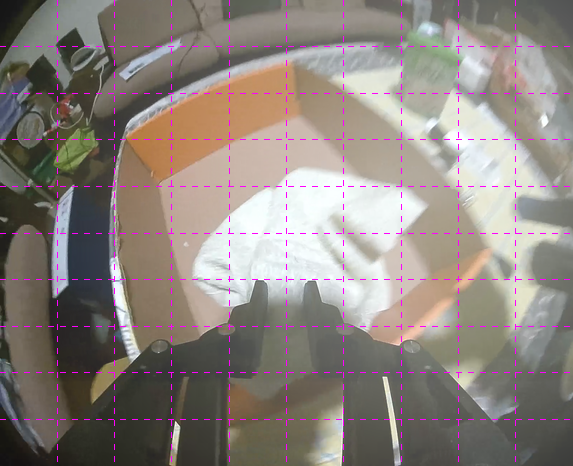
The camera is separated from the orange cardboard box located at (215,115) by 9.4 inches.
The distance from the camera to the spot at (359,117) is 7.7 inches.
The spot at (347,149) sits 9.5 inches from the camera.
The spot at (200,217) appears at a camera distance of 9.5 inches.
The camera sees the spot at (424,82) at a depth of 9.4 inches.
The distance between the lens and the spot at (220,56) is 27.1 inches.
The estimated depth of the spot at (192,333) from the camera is 7.0 inches.
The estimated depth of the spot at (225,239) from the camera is 7.4 inches.
